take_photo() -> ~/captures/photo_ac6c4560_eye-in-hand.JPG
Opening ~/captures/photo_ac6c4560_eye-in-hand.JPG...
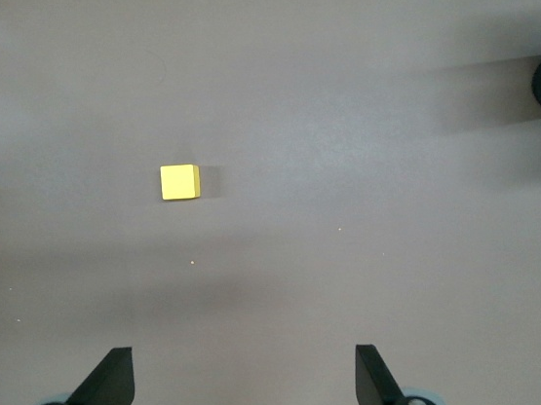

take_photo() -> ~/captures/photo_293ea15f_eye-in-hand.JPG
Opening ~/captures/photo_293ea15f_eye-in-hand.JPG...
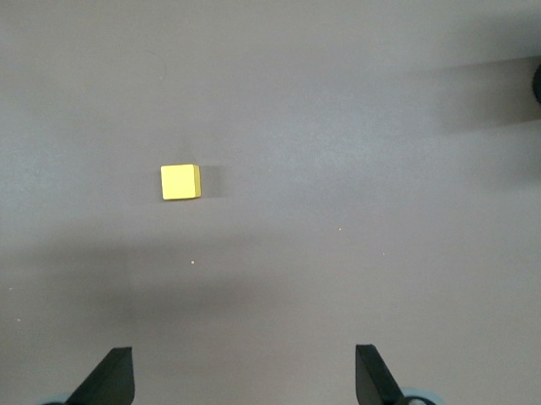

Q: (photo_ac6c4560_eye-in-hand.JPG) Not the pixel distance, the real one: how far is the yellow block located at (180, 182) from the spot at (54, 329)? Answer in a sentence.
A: Going straight from the yellow block located at (180, 182) to the spot at (54, 329) covers 346 mm.
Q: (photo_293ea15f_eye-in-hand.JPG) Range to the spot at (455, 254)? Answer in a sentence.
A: The distance between the camera and the spot at (455, 254) comes out to 609 mm.
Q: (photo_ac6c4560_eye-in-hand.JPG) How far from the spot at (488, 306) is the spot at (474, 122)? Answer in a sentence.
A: The direct distance between the spot at (474, 122) and the spot at (488, 306) works out to 301 mm.
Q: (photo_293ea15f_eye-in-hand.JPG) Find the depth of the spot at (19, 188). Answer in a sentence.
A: The distance from the camera to the spot at (19, 188) is 616 mm.
